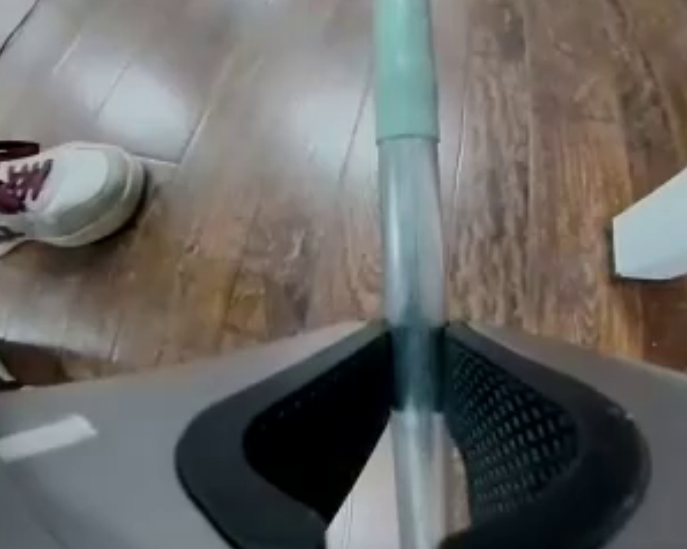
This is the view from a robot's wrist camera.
**Question:** Find the shaft and give the pixel. Not visible? Then just say "unknown".
**Answer:** 409,261

**Question:** Give me the depth of the point at 455,17. In metres, please.
**Answer:** 0.31

**Question:** depth of the point at 533,305
In metres, please.
**Answer:** 0.25

